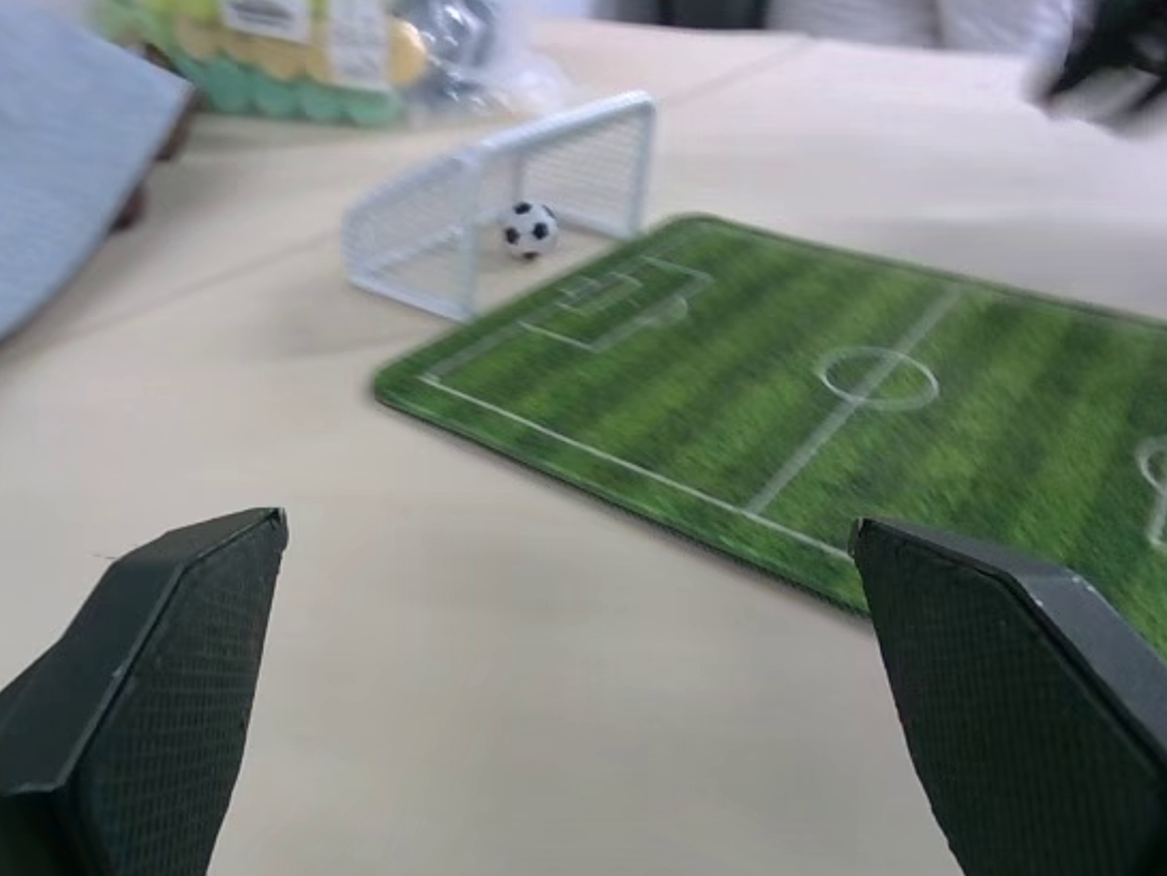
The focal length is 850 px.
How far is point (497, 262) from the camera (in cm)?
33.2
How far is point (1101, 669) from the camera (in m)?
0.063
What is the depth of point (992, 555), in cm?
8.0
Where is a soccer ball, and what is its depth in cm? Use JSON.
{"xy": [527, 225], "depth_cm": 33.1}
